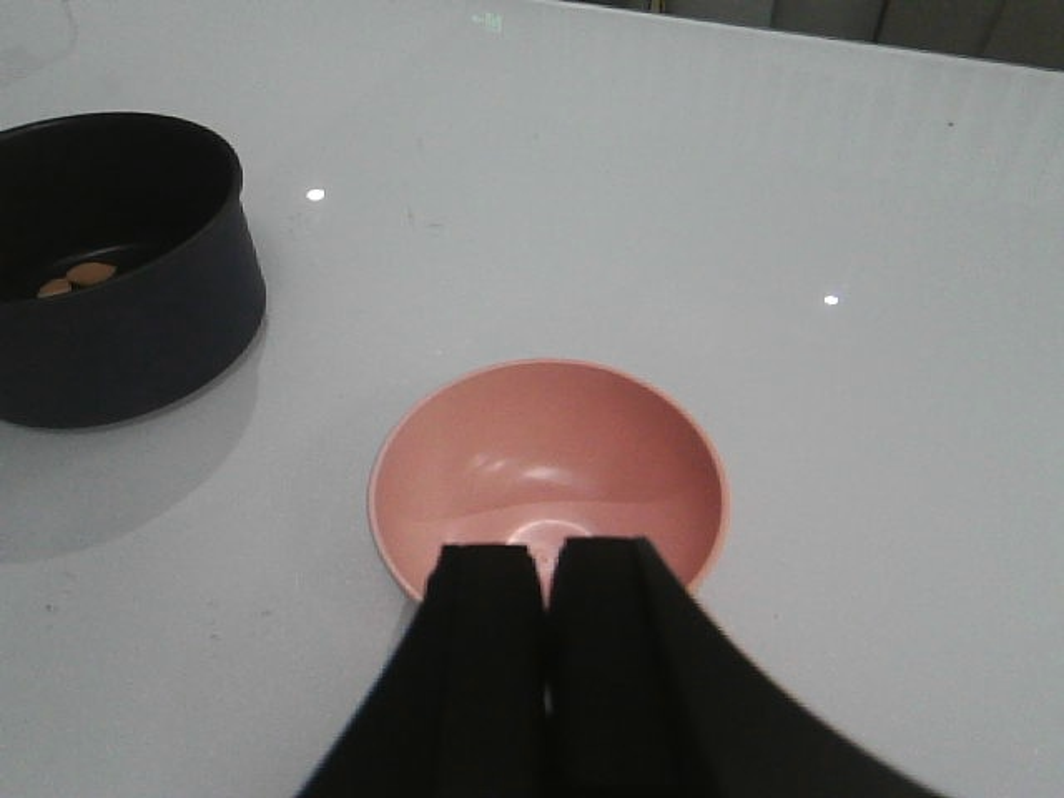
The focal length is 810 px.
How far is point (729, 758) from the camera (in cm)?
7.0
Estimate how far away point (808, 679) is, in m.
0.32
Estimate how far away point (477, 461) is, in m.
0.39
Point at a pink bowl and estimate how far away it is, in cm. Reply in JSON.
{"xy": [529, 453], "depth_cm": 39.4}
